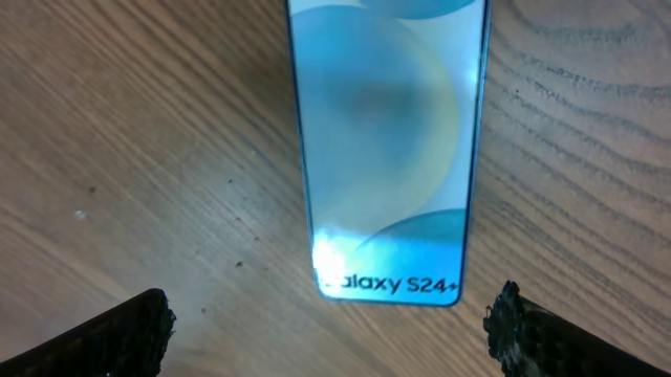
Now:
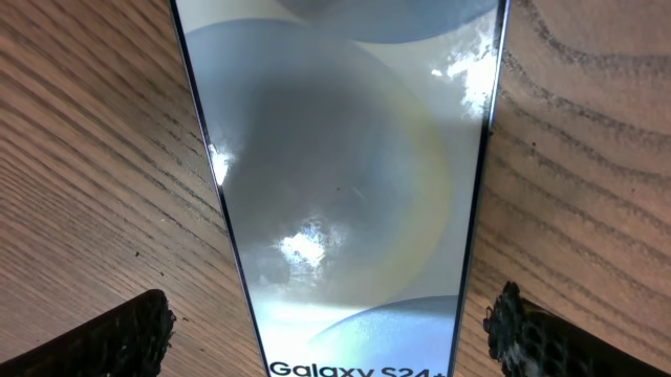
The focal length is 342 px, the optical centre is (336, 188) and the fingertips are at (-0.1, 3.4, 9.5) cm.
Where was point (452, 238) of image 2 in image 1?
[460, 160]
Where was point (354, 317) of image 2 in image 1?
[386, 231]
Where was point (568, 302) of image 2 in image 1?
[553, 223]
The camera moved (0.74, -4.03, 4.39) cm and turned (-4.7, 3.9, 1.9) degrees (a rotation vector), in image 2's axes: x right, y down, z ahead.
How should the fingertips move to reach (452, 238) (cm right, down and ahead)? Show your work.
Same point in image 1: (460, 160)
Lens distortion: small
With the camera's turn undone = (460, 160) rotated by (4.7, -3.9, -1.9) degrees = (434, 129)
Shift in y = 129 − 238 = -109 px
Pixels from centre = 129 − 188 = -59 px
Depth = (focal length × move down − pixels from centre × move ahead) / shift = (342 × (-4.03) − (-59) × 4.39) / (-109) = (-1378.26 − (-259.01)) / (-109) = -1119.25 / (-109) = 10.3 cm
Right of the camera = (x − centre x) × depth / focal length = (452 − 336) × 10.3 / 342 = 3.5 cm
Down from the camera = (y − centre y) × depth / focal length = (238 − 188) × 10.3 / 342 = 1.5 cm
Offset = (right, down, depth) − fingertips = (3.5, 1.5, 10.3) − (-0.1, 3.4, 9.5) = (3.6, -1.9, 0.8) cm
If I closed now, would that point be between the fingertips? no
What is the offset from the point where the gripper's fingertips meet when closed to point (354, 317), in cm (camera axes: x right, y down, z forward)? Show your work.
Same point in image 1: (386, 231)
Lens distortion: small
With the camera's turn undone = (386, 231) rotated by (4.7, -3.9, -1.9) degrees = (363, 201)
Shift in y = 201 − 317 = -116 px
Pixels from centre = 201 − 188 = 13 px
Depth = (focal length × move down − pixels from centre × move ahead) / shift = (342 × (-4.03) − 13 × 4.39) / (-116) = (-1378.26 − 57.07) / (-116) = -1435.33 / (-116) = 12.4 cm
Right of the camera = (x − centre x) × depth / focal length = (354 − 336) × 12.4 / 342 = 0.7 cm
Down from the camera = (y − centre y) × depth / focal length = (317 − 188) × 12.4 / 342 = 4.7 cm
Offset = (right, down, depth) − fingertips = (0.7, 4.7, 12.4) − (-0.1, 3.4, 9.5) = (0.8, 1.3, 2.9) cm
If I closed now, would that point be between the fingertips? no
